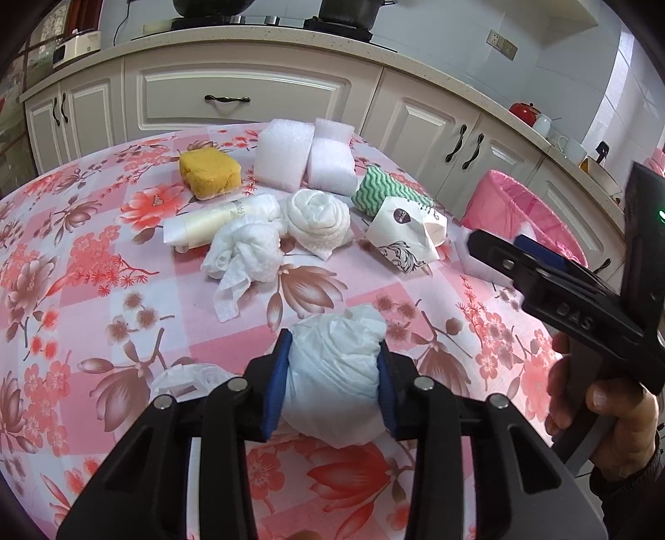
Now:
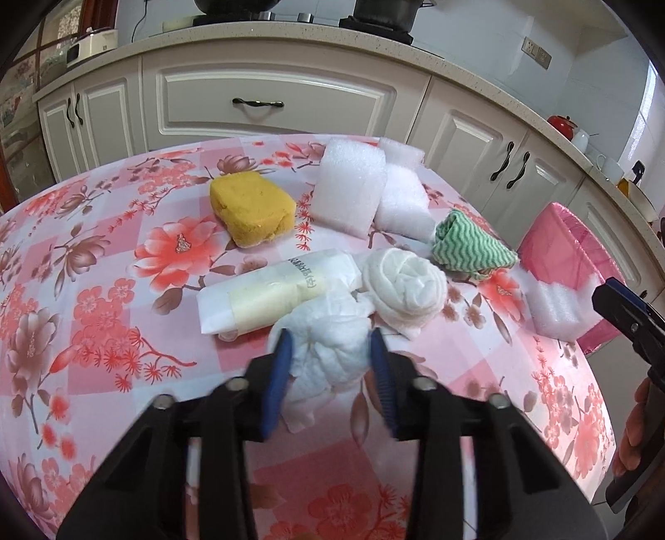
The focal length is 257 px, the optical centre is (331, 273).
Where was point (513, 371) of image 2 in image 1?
[433, 297]
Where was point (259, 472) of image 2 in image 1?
[193, 347]
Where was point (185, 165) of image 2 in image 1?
[161, 149]
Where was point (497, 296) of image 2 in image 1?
hidden
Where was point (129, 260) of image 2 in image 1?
[116, 214]
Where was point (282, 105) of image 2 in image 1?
[248, 100]
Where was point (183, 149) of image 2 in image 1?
[160, 137]
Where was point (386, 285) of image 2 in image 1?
[296, 212]
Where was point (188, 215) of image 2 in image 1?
[163, 182]
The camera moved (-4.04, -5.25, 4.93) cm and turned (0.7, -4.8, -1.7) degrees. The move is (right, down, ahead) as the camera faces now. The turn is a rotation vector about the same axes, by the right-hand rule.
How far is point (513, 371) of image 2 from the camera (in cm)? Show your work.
Match in image 1: (433, 297)
Lens distortion: too large to triangulate
Depth by eye ≈ 15.8 cm
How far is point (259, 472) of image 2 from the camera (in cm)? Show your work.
Match in image 1: (193, 347)
Lens distortion: too large to triangulate
Depth by eye ≈ 9.4 cm
